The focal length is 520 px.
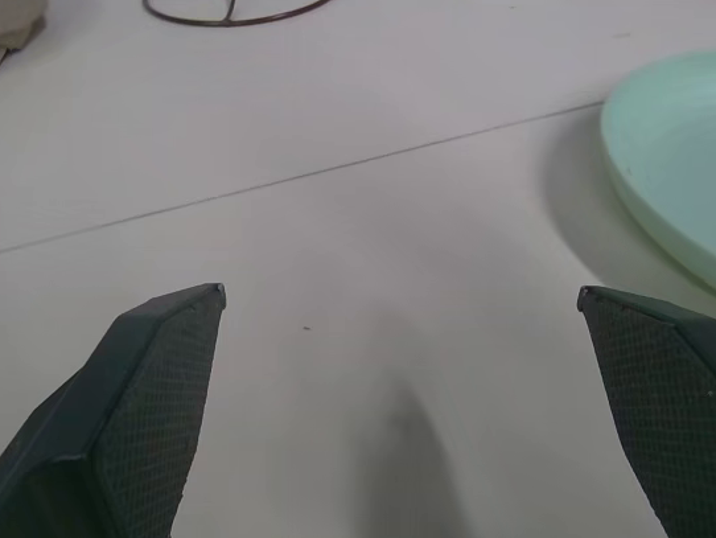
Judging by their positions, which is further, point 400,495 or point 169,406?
point 400,495

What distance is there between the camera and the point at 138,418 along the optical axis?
6.5cm

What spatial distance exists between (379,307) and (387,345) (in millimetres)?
16

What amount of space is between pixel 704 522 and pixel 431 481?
0.257 ft

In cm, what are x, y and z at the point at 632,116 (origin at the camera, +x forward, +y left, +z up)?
(24.9, -13.3, 7.4)

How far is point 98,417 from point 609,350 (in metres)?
0.082

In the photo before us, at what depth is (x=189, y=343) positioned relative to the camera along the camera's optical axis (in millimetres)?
84

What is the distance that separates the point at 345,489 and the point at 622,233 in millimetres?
147

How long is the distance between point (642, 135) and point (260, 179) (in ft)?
0.594

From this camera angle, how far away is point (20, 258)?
21.0 centimetres

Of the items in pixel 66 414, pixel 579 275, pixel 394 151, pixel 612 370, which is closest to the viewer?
pixel 66 414

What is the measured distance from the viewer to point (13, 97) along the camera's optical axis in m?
0.312

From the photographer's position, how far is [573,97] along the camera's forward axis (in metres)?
0.280

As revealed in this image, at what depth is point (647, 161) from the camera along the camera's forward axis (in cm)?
23.2

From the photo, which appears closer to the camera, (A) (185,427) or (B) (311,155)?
(A) (185,427)

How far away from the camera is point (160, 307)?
82 millimetres

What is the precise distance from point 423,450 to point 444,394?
0.019 m

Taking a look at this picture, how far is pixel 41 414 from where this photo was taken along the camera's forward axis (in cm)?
6.2

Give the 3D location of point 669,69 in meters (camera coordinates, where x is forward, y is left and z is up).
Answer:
(0.261, -0.158, 0.102)

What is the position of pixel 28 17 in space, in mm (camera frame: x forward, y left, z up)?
(339, 220, 168)

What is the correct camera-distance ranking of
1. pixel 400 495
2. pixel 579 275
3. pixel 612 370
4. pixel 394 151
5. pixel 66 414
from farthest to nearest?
pixel 394 151
pixel 579 275
pixel 400 495
pixel 612 370
pixel 66 414

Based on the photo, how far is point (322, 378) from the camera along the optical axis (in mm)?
161

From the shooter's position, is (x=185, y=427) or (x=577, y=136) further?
(x=577, y=136)
